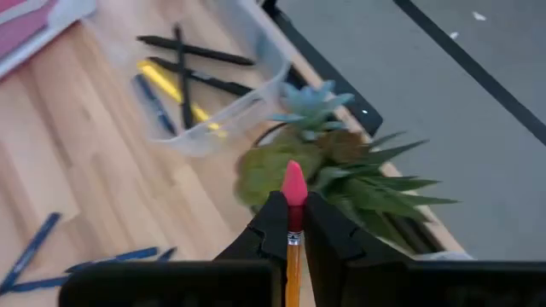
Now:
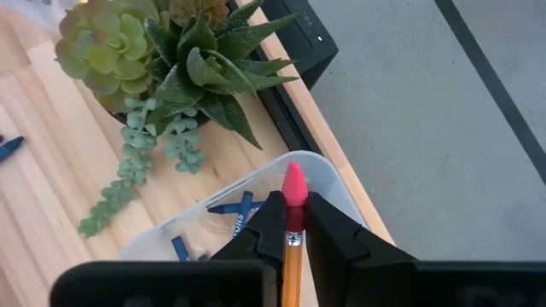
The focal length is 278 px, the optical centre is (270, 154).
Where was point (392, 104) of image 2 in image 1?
[432, 155]
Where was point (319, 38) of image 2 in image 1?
[364, 112]
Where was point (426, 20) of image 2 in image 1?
[449, 73]
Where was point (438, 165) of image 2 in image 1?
[495, 211]
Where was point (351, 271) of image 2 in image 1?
on the gripper
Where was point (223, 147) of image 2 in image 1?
hidden
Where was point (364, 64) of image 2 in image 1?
[397, 120]
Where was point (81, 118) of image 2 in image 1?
[218, 226]
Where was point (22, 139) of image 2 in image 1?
[172, 250]
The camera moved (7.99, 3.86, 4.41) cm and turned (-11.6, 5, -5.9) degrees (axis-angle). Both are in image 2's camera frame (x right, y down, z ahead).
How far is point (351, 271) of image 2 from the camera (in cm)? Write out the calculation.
Same point in image 1: it moves with the camera, so can't triangulate
Depth ≈ 6.1 cm
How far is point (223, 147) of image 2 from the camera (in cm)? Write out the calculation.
Same point in image 1: hidden, so can't triangulate
Depth ≈ 23.8 cm
